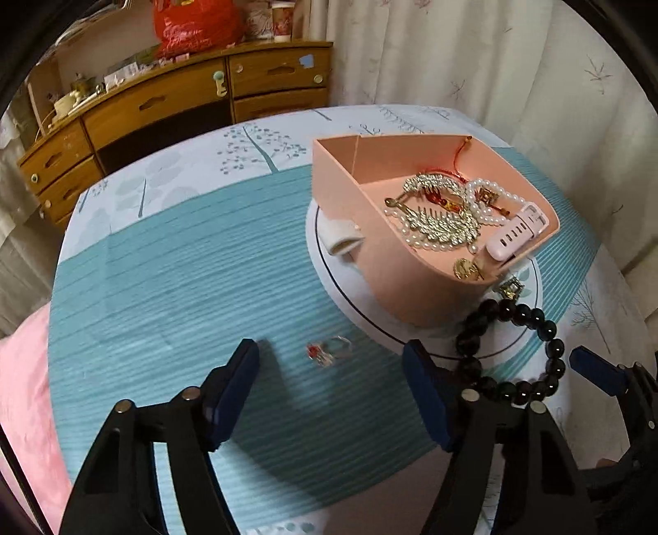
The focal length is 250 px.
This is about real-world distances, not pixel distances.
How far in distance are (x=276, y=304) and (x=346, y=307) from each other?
3.9 cm

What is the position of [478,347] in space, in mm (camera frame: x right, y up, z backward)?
(85, -39, -120)

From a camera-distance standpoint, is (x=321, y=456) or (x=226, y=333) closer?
(x=321, y=456)

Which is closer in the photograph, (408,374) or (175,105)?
(408,374)

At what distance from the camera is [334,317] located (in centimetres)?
13.7

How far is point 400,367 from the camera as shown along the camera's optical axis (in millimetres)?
124

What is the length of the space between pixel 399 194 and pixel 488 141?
28.1 centimetres

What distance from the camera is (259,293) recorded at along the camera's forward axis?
14.2 centimetres

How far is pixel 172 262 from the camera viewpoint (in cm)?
14.9

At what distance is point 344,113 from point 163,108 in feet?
2.101

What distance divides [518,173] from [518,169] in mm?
166

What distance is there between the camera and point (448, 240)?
0.161m

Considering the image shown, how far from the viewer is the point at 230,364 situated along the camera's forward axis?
0.297ft

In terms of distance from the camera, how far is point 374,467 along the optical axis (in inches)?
3.76

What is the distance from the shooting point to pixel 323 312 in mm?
138

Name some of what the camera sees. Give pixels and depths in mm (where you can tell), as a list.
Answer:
- red cord (456, 164)
- pearl strand (485, 189)
- wooden dresser (173, 106): 529 mm
- gold ornament (439, 222): 165 mm
- red stone (314, 352): 125 mm
- white round plate (371, 316): 139 mm

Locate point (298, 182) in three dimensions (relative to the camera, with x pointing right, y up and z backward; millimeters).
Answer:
(-24, 80, -198)

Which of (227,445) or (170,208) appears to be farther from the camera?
(170,208)
